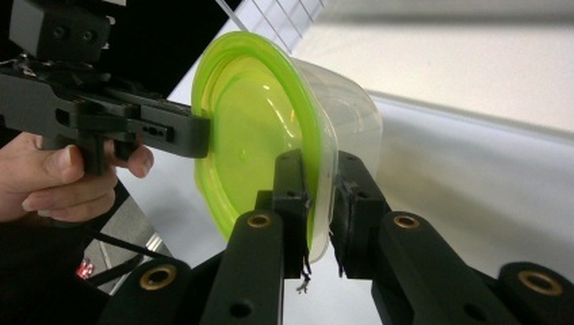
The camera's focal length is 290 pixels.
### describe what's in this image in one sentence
A black gripper holds a clear plastic container with a bright green lid on its side over a white surface, while a person's hand at the left holds another black gripper-like device up against the lid.

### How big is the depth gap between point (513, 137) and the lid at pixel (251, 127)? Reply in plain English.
Roughly 5.5cm farther from the camera.

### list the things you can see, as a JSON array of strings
["clear plastic container", "green lid", "black gripper fingers", "handheld black gripper-like device", "person's hand", "white surface"]

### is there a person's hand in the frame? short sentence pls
Yes, a hand is visible at the left edge.

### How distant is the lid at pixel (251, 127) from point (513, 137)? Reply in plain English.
It comes to 18.2cm.

